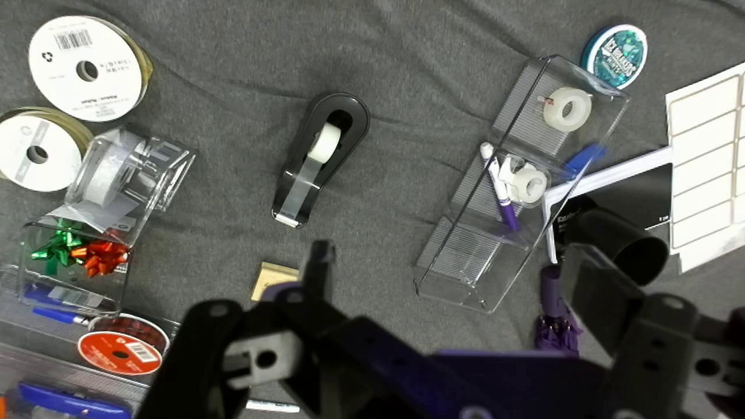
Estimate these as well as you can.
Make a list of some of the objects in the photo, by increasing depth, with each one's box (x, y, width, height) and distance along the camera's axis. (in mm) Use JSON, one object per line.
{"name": "clear tape roll", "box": [83, 136, 62, 72], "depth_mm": 416}
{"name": "clear plastic organizer", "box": [58, 126, 138, 121], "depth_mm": 447}
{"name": "white ribbon spool", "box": [0, 115, 81, 76], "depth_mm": 455}
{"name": "clear tape roll", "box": [0, 106, 93, 85], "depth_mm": 456}
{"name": "green gift bow", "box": [31, 218, 53, 57], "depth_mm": 459}
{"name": "clear tape roll", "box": [279, 123, 62, 97], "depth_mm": 461}
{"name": "clear plastic organizer", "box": [16, 215, 117, 102], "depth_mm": 468}
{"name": "black tape dispenser", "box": [272, 93, 98, 135], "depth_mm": 468}
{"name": "red gift bow", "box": [70, 240, 58, 38], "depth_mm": 479}
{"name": "red plaid ribbon spool", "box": [78, 314, 91, 61], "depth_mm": 524}
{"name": "teal round container", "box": [581, 24, 67, 65], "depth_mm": 525}
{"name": "clear plastic organizer", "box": [0, 264, 180, 120], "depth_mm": 538}
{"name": "clear plastic organizer", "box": [0, 343, 148, 76], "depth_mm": 544}
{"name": "black cylindrical cup", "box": [565, 208, 104, 78], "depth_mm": 546}
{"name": "white ribbon spool", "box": [544, 87, 48, 45], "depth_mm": 547}
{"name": "clear plastic organizer", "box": [413, 55, 216, 258], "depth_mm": 551}
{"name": "purple marker", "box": [480, 142, 39, 89], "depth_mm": 569}
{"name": "yellow sticky note pad", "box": [251, 262, 48, 39], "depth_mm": 573}
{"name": "clear tape roll", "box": [508, 164, 40, 40], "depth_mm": 592}

